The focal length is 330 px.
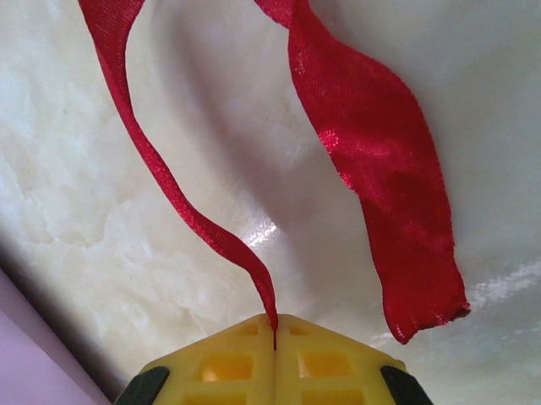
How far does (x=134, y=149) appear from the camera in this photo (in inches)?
4.08

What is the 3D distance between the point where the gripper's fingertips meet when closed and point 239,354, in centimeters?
2.4

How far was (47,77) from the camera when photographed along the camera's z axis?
10.5cm

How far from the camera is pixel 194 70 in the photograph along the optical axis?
0.084 m

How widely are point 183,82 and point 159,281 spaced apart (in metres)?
0.077

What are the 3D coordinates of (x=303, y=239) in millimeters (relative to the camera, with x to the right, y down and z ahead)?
(9, 9, 94)

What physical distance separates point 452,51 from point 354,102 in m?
0.020

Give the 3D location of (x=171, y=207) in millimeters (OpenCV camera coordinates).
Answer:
(-32, 0, 108)

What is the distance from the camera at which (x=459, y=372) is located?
0.094 meters

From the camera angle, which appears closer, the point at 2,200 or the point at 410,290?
the point at 410,290

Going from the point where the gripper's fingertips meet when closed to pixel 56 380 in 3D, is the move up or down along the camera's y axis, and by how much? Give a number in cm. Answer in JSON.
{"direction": "down", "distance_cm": 5.5}

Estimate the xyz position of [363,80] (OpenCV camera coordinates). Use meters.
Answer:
(0.019, -0.026, 0.068)

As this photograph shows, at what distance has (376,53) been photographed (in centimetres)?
6.8

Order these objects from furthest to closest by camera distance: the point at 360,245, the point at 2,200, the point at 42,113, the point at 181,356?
the point at 2,200, the point at 42,113, the point at 360,245, the point at 181,356

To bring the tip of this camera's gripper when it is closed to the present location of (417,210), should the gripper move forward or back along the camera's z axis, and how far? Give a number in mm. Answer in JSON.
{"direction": "back", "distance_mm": 18}

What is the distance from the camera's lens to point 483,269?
79mm

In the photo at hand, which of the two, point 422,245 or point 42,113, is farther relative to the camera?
point 42,113

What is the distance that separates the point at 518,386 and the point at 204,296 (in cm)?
9.8

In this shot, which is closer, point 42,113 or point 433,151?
point 433,151

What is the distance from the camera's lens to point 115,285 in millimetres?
142

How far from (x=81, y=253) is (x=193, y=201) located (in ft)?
0.236

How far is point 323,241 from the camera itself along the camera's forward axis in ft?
0.303

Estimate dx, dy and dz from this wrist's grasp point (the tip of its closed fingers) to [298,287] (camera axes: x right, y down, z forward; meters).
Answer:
(0.008, -0.010, 0.010)

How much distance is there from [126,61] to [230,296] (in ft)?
0.264

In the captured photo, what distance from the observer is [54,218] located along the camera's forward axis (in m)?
0.138

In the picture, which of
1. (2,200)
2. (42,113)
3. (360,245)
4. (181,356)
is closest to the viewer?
(181,356)
